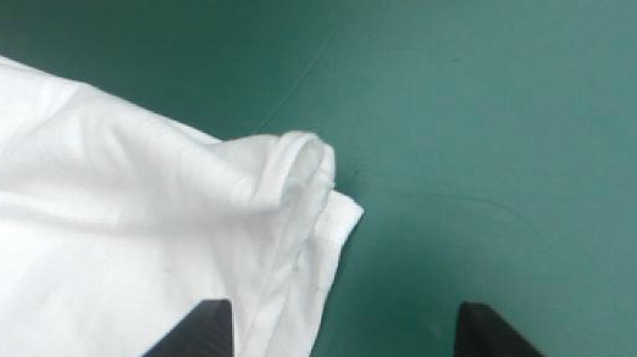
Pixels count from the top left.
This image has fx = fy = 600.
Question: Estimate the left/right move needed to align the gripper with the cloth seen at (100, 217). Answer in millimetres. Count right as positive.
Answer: -96

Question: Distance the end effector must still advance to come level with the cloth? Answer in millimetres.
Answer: 118

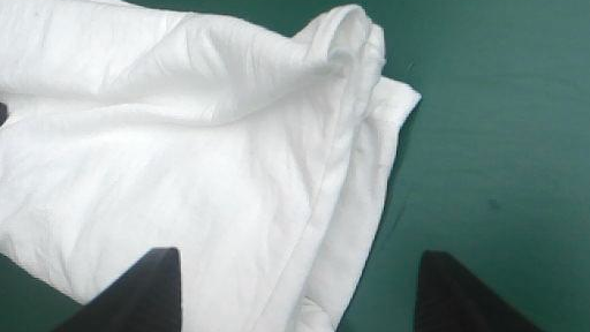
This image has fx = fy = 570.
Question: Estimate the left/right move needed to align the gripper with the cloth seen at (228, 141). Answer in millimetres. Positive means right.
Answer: -32

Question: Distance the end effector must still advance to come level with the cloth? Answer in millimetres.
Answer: 147

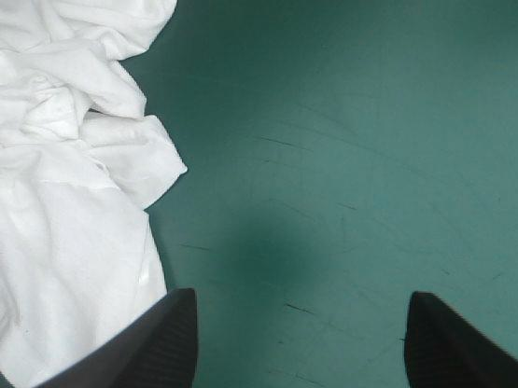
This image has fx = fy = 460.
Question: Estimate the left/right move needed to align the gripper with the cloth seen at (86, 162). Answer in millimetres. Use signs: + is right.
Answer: -130

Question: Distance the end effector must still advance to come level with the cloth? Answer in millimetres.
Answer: 168

